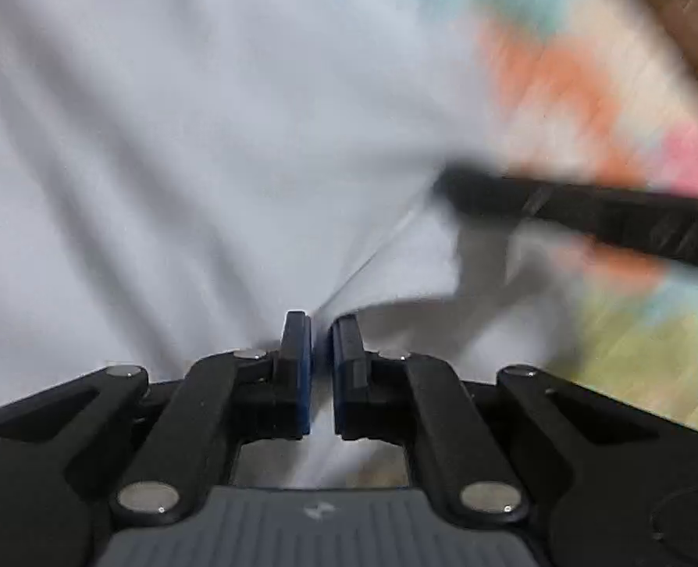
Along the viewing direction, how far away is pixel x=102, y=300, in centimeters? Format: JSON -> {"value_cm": 15.5}
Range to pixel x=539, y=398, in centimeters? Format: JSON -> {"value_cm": 8.7}
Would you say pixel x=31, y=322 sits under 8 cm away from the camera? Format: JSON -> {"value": false}
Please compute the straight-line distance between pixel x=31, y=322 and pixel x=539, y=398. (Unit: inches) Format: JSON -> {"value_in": 5.1}
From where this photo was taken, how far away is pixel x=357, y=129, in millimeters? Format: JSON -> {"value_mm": 221}
